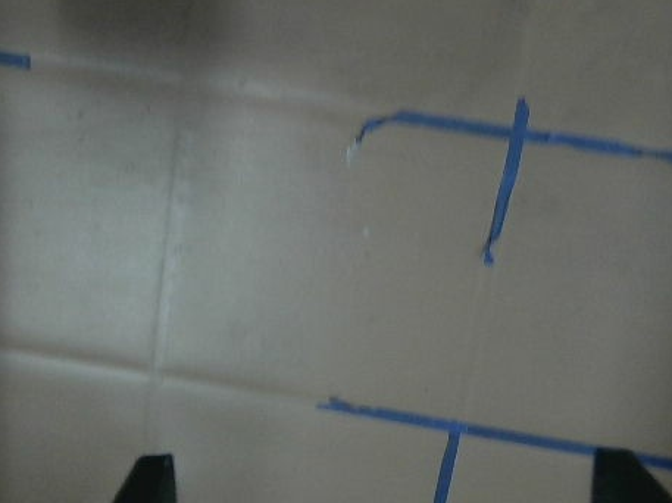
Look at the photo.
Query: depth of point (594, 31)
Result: 476 mm.
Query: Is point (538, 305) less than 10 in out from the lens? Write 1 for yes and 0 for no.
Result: 0
